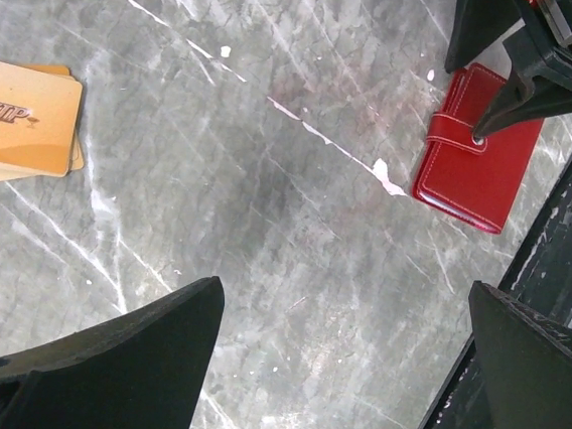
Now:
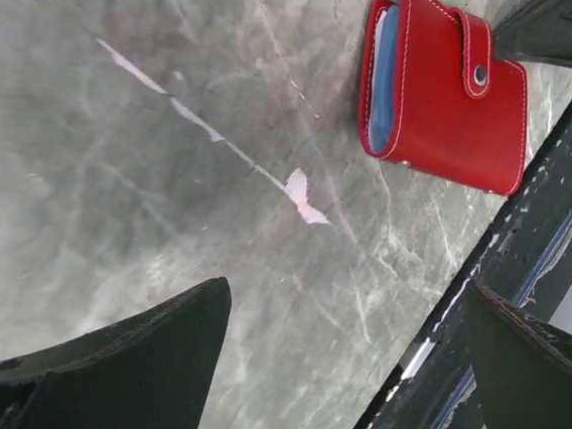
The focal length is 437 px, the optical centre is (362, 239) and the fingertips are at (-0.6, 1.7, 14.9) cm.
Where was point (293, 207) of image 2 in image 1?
[379, 184]
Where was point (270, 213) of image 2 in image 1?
[364, 188]
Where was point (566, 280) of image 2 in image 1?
out of view
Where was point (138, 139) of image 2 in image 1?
[286, 145]
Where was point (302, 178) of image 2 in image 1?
[383, 165]
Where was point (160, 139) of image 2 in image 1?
[298, 144]
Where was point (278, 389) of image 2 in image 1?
[383, 320]
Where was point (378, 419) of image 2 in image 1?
[472, 364]
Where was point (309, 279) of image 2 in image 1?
[397, 235]
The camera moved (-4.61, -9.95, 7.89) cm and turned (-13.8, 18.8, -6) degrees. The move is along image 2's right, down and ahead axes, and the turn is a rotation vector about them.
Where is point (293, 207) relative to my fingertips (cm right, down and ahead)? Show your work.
In image 1: (379, 184)
Lens distortion: small
With the camera's turn undone = (379, 184) rotated by (13.8, -18.8, 6) degrees = (240, 60)
Shift in y = 60 - 207 = -147 px
Pixels from centre = 60 - 239 = -179 px
Depth = (focal length × move down - pixels from centre × move ahead) / shift = (437 × (-9.95) - (-179) × 7.89) / (-147) = (-4348.15 - (-1412.31)) / (-147) = -2935.84 / (-147) = 20.0 cm
Right of the camera = (x - centre x) × depth / focal length = (293 - 362) × 20.0 / 437 = -3.2 cm
Down from the camera = (y - centre y) × depth / focal length = (207 - 239) × 20.0 / 437 = -1.5 cm
From the fingertips = (right, down, depth) - fingertips = (-3.2, -1.5, 20.0) - (-0.6, 1.7, 14.9) = (-2.6, -3.2, 5.1) cm
Between the fingers? no
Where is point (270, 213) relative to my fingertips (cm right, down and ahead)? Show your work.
In image 1: (364, 188)
Lens distortion: small
With the camera's turn undone = (364, 188) rotated by (13.8, -18.8, 6) degrees = (223, 62)
Shift in y = 62 - 213 = -151 px
Pixels from centre = 62 - 239 = -177 px
Depth = (focal length × move down - pixels from centre × move ahead) / shift = (437 × (-9.95) - (-177) × 7.89) / (-151) = (-4348.15 - (-1396.53)) / (-151) = -2951.62 / (-151) = 19.5 cm
Right of the camera = (x - centre x) × depth / focal length = (270 - 362) × 19.5 / 437 = -4.1 cm
Down from the camera = (y - centre y) × depth / focal length = (213 - 239) × 19.5 / 437 = -1.2 cm
From the fingertips = (right, down, depth) - fingertips = (-4.1, -1.2, 19.5) - (-0.6, 1.7, 14.9) = (-3.5, -2.9, 4.6) cm
Between the fingers? no
